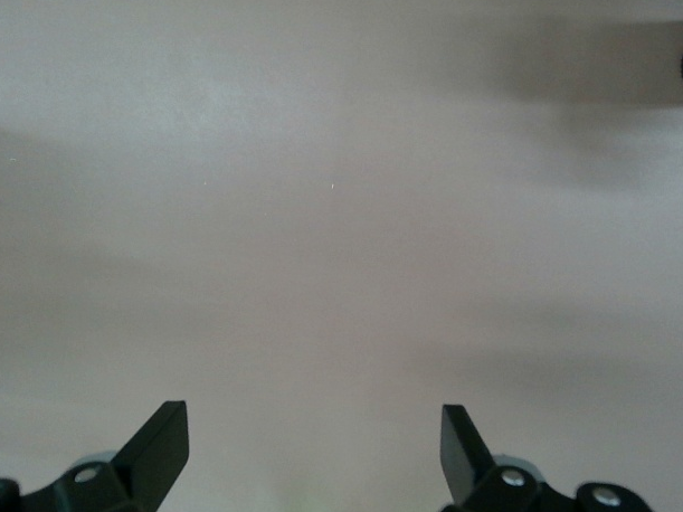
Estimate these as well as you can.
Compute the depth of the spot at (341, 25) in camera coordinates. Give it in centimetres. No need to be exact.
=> 54cm
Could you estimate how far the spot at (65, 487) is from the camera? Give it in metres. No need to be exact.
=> 0.10m
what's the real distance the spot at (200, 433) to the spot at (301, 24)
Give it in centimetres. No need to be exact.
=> 60cm
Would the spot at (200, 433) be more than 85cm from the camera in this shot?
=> no
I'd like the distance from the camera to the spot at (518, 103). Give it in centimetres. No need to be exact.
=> 53cm
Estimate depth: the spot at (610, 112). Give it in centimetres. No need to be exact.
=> 53cm
